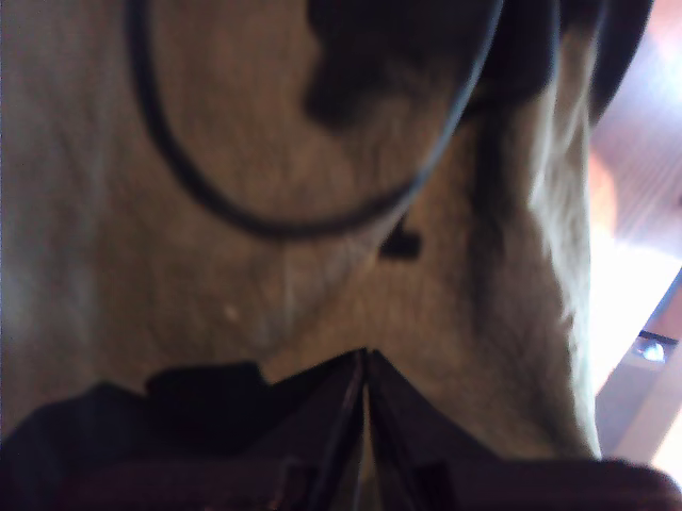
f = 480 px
depth reading for the underwear located at x=161, y=267 - 109 millimetres
measured depth of the point at x=96, y=296 - 102 millimetres
Euclidean distance the point at x=189, y=362 to the underwear located at x=161, y=267 - 24 millimetres
